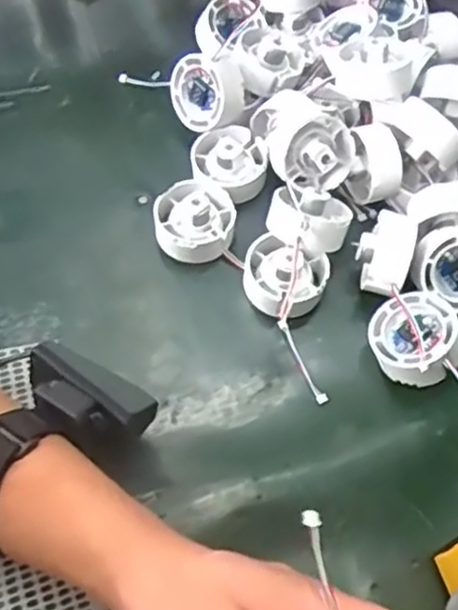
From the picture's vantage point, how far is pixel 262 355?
1.433ft

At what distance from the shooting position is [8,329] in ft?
1.442

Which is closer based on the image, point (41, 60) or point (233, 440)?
point (233, 440)

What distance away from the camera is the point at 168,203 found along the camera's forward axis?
46.7 cm

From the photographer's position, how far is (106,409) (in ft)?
1.174

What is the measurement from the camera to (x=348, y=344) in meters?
0.445

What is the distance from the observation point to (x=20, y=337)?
439mm

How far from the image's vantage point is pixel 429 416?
0.421m

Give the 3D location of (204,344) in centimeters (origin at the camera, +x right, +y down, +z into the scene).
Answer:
(-1.5, 2.5, 44.5)

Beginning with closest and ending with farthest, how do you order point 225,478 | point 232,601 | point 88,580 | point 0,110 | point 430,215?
point 232,601 < point 88,580 < point 225,478 < point 430,215 < point 0,110

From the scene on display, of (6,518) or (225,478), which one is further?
(225,478)

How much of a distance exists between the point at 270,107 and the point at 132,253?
0.475 feet

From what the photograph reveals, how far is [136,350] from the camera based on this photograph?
43.9cm

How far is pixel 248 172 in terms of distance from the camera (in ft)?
1.605

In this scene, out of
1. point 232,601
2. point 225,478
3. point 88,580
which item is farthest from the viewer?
point 225,478

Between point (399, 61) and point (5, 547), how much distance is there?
0.391 m

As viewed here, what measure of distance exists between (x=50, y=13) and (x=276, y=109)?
0.240 meters

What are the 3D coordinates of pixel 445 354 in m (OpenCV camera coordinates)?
(0.127, 0.029, 0.399)

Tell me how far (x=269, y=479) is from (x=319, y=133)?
228 mm

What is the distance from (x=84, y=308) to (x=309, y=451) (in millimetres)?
171

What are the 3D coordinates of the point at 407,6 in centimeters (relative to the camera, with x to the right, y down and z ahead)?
(15.1, -25.2, 55.6)

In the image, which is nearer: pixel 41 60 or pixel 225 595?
pixel 225 595
